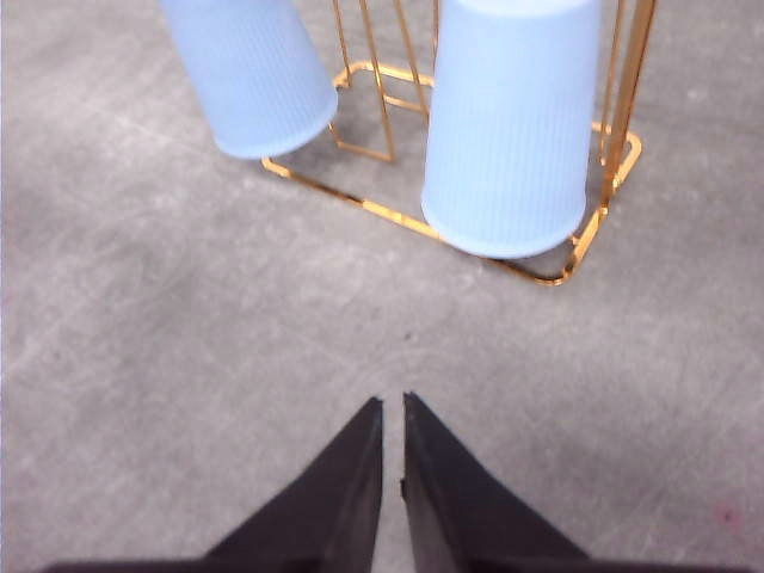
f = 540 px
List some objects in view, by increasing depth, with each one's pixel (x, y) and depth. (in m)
1. light blue cup: [513, 94]; 0.204 m
2. gold wire cup rack: [618, 149]; 0.276 m
3. light blue cup: [263, 88]; 0.295 m

